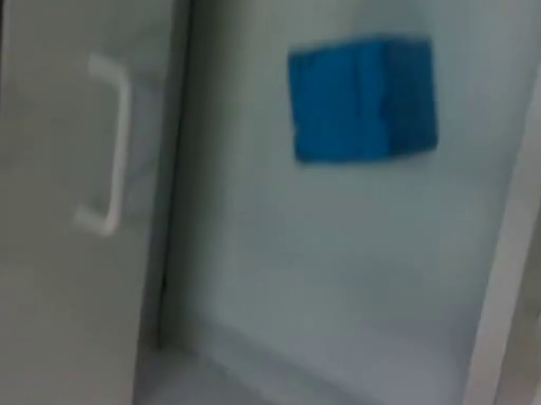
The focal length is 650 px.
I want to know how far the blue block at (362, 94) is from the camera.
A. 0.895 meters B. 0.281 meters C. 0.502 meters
B
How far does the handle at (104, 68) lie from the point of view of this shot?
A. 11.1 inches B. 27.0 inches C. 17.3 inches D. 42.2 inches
A
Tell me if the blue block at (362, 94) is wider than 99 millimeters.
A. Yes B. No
B
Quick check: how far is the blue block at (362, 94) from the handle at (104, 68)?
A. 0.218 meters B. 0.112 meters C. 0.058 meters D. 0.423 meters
B
